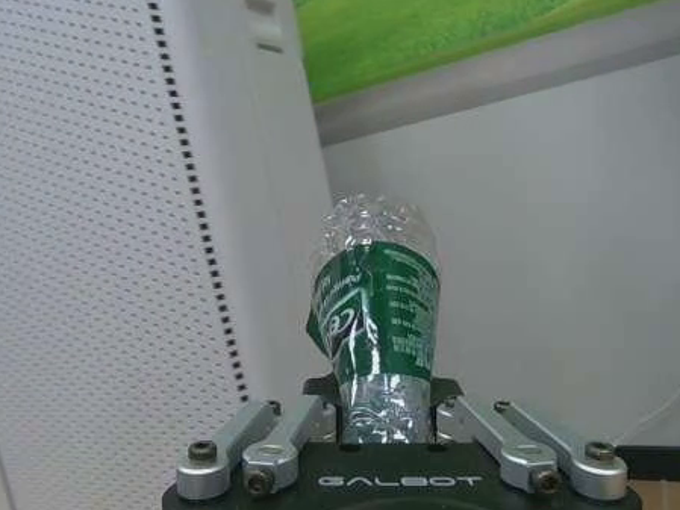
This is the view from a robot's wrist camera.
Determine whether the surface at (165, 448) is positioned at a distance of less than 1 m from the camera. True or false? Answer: True.
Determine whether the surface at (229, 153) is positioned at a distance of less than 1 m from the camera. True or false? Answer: True.
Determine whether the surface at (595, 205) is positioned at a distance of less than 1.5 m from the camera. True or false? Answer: True.
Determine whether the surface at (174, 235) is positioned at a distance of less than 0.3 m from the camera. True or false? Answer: False.
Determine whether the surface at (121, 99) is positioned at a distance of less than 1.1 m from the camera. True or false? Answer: True.
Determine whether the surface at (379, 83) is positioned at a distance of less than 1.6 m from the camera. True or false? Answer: True.
